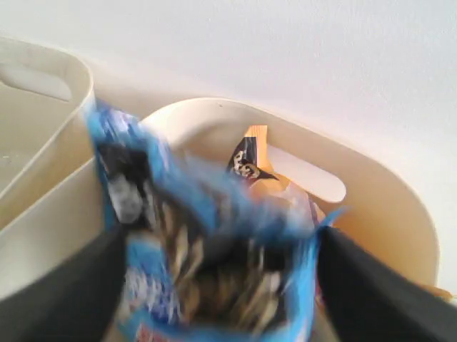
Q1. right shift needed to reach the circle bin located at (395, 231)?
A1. Yes

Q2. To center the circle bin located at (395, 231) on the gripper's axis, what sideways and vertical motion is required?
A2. The gripper should go 3.6 inches to the right and 1.3 inches down.

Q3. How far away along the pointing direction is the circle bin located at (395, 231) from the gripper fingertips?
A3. About 2.5 inches, forward only.

